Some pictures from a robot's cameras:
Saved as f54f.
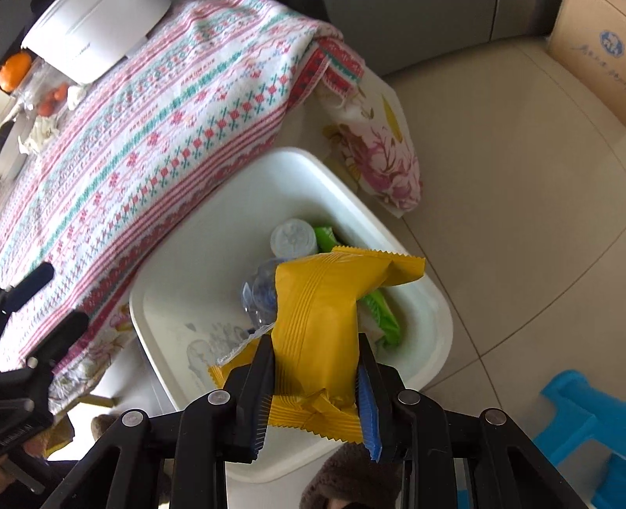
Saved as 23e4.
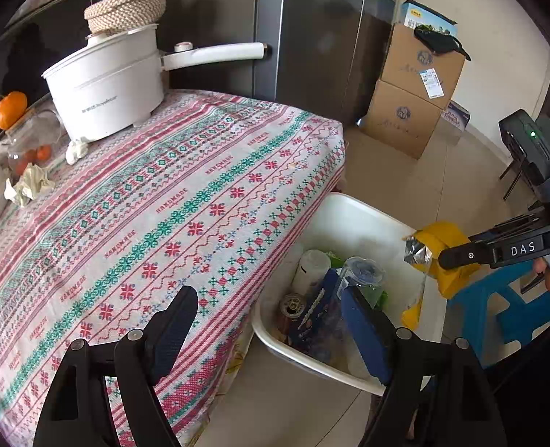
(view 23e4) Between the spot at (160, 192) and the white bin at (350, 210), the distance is 25 cm.
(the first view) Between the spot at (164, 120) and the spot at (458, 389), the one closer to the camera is the spot at (164, 120).
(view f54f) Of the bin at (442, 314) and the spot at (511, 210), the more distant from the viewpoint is the spot at (511, 210).
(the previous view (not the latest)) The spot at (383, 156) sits 30 cm from the camera.
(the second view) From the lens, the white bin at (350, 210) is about 32 cm away.
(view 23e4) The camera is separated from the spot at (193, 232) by 20 cm.
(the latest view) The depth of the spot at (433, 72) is 61 cm.
